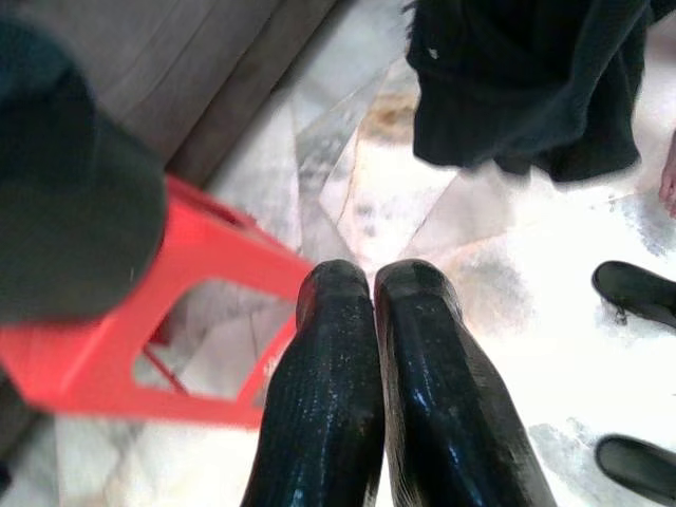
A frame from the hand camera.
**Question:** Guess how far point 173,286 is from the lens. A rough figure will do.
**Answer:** 49 centimeters

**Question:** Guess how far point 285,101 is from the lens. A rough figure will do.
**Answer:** 97 centimeters

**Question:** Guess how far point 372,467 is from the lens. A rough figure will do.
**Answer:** 6 centimeters

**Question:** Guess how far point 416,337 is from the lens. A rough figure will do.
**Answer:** 6 centimeters

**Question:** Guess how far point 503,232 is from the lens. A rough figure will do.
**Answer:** 73 centimeters

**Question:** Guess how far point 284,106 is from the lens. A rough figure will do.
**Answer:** 96 centimeters

